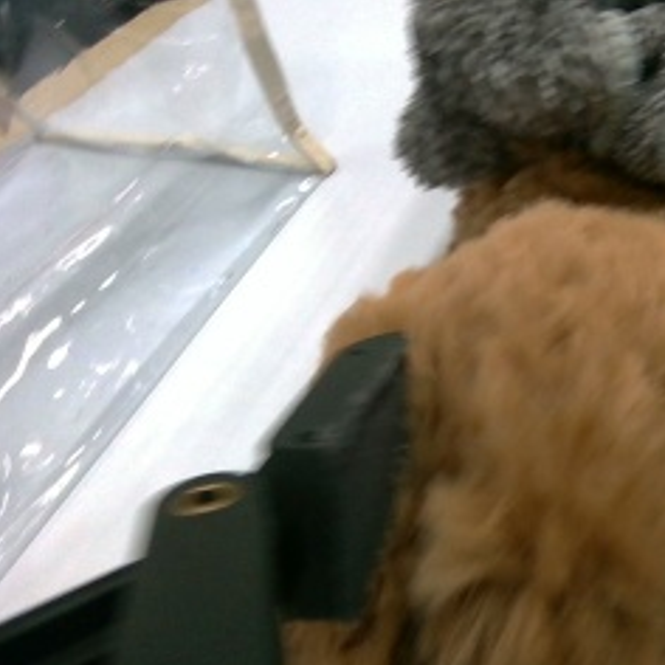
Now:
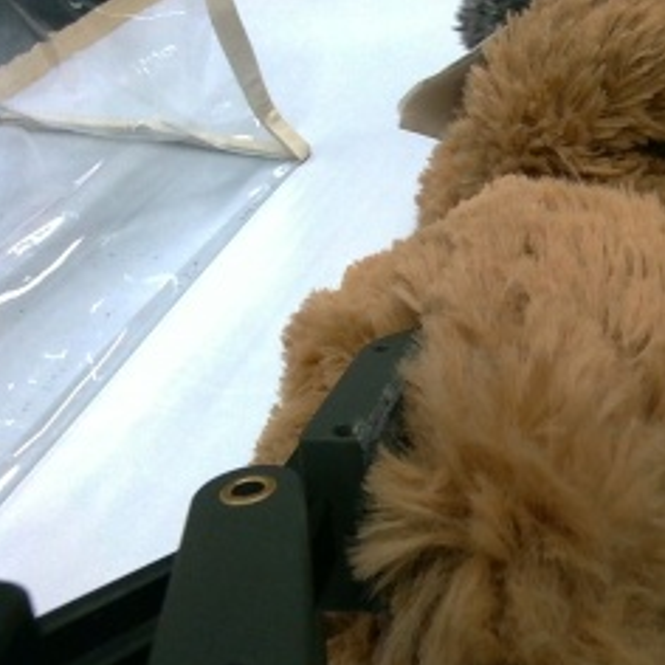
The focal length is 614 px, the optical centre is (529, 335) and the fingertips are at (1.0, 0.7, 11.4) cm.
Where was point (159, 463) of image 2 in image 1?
[203, 466]
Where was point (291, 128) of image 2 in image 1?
[317, 143]
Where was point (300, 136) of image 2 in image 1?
[326, 151]
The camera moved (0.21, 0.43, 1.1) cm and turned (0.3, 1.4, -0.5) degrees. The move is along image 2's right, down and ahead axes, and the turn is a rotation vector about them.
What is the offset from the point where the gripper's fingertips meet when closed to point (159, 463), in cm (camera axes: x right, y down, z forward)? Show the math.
In image 1: (203, 466)
Lens distortion: small
Corrected for the turn = (203, 466) rotated by (-0.3, -1.4, 0.5) degrees = (182, 468)
Shift in x = 182 - 159 = 23 px
Pixels from centre = 182 - 529 = -347 px
Depth = (focal length * move right - pixels from centre * move ahead) / shift = (614 * 0.21 - (-347) * 1.1) / 23 = (128.94 - (-381.7)) / 23 = 510.64 / 23 = 22.2 cm
Right of the camera = (x - centre x) * depth / focal length = (159 - 529) * 22.2 / 614 = -13.4 cm
Down from the camera = (y - centre y) * depth / focal length = (463 - 335) * 22.2 / 614 = 4.6 cm
From the fingertips = (right, down, depth) - fingertips = (-13.4, 4.6, 22.2) - (1.0, 0.7, 11.4) = (-14.4, 3.9, 10.8) cm
Between the fingers? no
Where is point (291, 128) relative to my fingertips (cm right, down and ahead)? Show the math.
In image 1: (317, 143)
Lens distortion: small
Corrected for the turn = (317, 143) rotated by (-0.3, -1.4, 0.5) degrees = (302, 143)
Shift in y = 143 - 128 = 15 px
Pixels from centre = 143 - 335 = -192 px
Depth = (focal length * move down - pixels from centre * move ahead) / shift = (614 * 0.43 - (-192) * 1.1) / 15 = (264.02 - (-211.2)) / 15 = 475.22 / 15 = 31.7 cm
Right of the camera: about -12.4 cm
Down from the camera: about -10.8 cm
From the fingertips = (right, down, depth) - fingertips = (-12.4, -10.8, 31.7) - (1.0, 0.7, 11.4) = (-13.4, -11.5, 20.3) cm
Between the fingers? no
